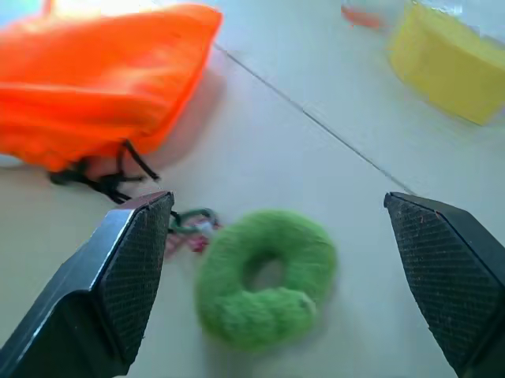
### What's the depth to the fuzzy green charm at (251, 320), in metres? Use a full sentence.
The range from the camera to the fuzzy green charm at (251, 320) is 0.110 metres.

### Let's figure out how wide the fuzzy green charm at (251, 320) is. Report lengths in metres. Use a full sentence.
The breadth of the fuzzy green charm at (251, 320) is about 0.052 metres.

